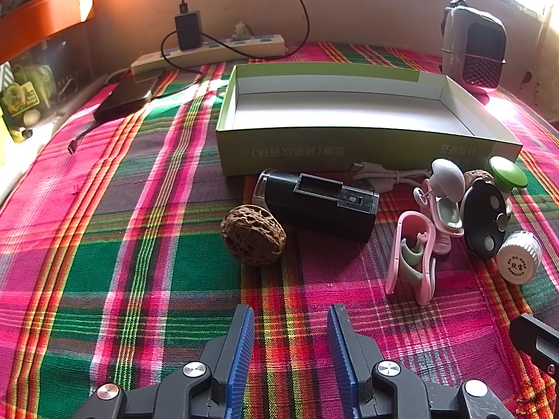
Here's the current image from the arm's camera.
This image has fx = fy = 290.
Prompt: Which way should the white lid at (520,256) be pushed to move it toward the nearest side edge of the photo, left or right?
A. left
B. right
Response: B.

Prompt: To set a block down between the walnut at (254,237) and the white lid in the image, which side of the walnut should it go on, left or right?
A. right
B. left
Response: A.

